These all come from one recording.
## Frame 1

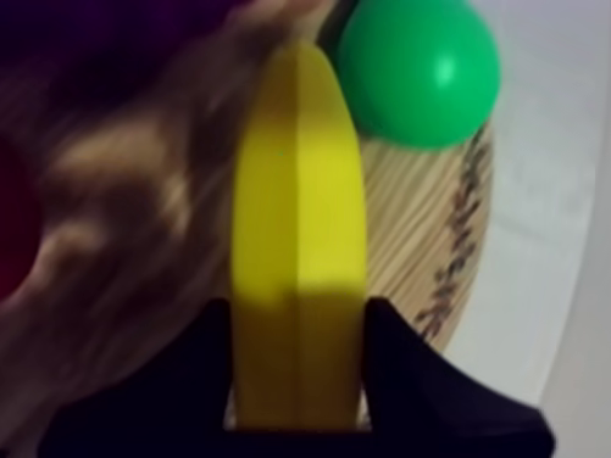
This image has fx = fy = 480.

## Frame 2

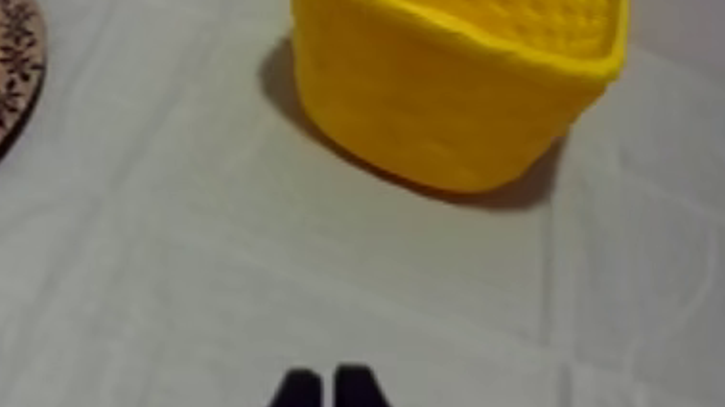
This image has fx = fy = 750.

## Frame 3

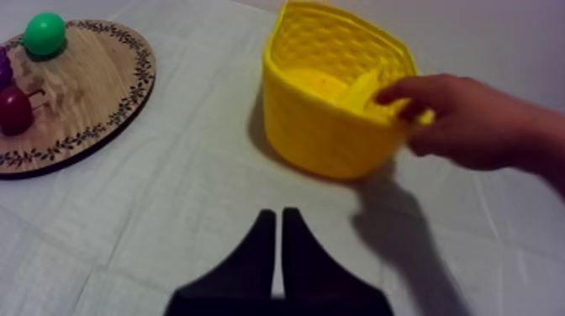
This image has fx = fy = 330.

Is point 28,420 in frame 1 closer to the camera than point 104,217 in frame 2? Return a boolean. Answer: True
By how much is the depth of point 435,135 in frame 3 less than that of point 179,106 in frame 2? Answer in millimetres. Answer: 178 millimeters
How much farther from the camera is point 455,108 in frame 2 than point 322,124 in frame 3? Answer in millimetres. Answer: 65 millimeters
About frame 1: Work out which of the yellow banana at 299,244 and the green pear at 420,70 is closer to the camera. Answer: The yellow banana
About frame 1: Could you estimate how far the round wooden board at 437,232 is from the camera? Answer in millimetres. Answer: 226 millimeters
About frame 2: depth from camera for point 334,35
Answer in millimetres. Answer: 351 millimeters
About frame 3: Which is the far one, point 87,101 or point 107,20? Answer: Point 107,20
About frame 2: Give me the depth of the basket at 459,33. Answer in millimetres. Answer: 319 millimeters
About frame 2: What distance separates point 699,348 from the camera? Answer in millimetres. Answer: 381 millimeters
